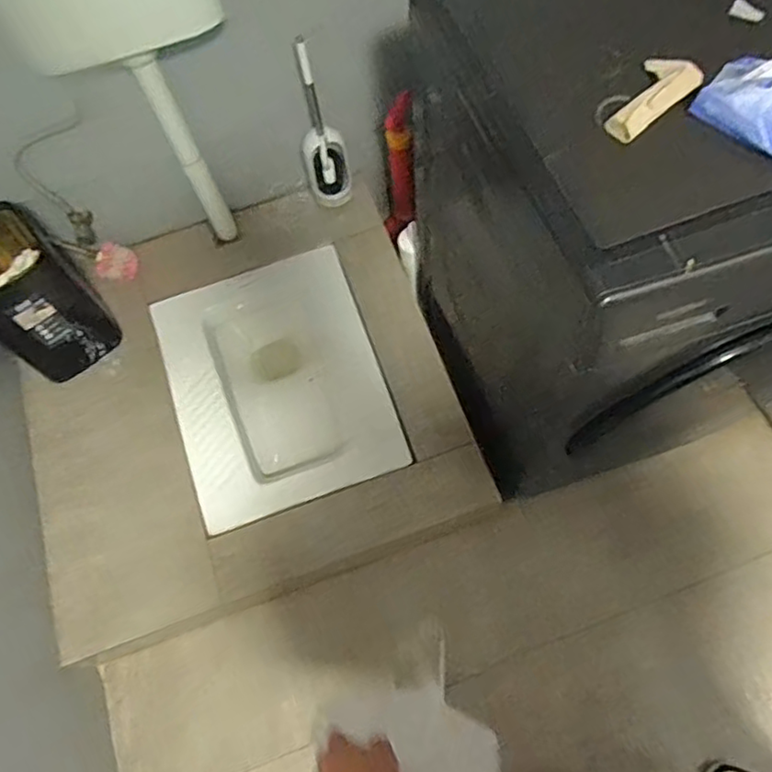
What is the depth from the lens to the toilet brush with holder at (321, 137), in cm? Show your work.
Edge pixels: (300, 36), (335, 207)
Actual size across the line of sight ≈ 39.2 cm
Size in pixels = √((335 − 300)² + (207 − 36)²) = 175 px
Focal length ≈ 630 px
Depth = focal length × actual size ÷ size in pixels = 630 × 39.2 ÷ 175 = 141.1 cm
